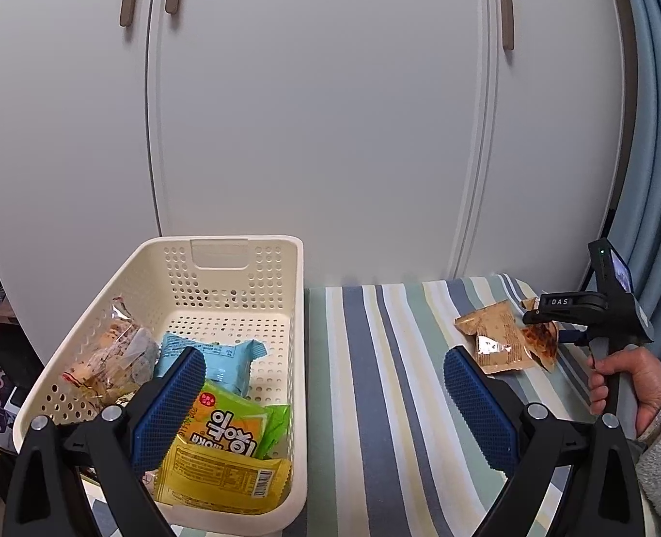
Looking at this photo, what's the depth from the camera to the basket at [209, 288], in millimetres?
358 millimetres.
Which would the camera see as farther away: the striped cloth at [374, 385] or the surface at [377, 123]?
The surface at [377, 123].
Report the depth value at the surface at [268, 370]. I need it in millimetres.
302 millimetres.
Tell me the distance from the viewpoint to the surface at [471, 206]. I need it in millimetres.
421 millimetres.
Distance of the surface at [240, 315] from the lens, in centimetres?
37.7 centimetres.
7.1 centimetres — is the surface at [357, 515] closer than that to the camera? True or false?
False.
